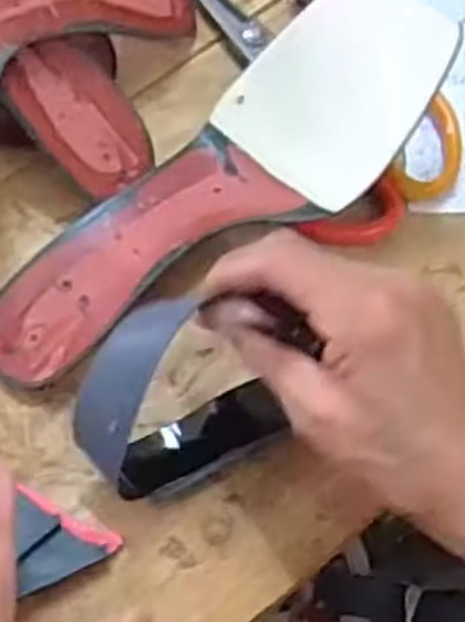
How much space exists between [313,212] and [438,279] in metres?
0.074

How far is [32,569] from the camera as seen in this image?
0.377 meters

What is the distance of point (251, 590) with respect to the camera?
0.392m

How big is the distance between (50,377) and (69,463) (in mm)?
39

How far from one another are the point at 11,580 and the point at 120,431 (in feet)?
0.256

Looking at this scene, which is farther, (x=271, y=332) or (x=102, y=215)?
(x=102, y=215)

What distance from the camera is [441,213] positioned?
19.01 inches

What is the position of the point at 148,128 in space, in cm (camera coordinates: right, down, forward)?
(-4.3, -9.1, 49.6)

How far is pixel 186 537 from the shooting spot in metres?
0.402

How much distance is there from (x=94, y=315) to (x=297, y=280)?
0.124 meters

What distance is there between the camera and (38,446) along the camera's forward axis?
0.414 meters

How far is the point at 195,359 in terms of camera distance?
436mm

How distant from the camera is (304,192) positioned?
1.499ft

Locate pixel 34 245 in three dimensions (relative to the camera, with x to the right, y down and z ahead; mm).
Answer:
(-95, -30, 455)

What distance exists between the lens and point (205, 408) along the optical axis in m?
0.433

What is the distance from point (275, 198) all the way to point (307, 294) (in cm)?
13.9

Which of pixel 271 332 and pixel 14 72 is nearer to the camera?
pixel 271 332

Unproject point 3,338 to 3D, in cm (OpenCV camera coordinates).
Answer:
(-10.5, 1.3, 42.9)

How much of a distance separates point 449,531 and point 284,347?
0.288 ft

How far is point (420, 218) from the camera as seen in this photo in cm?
48.2
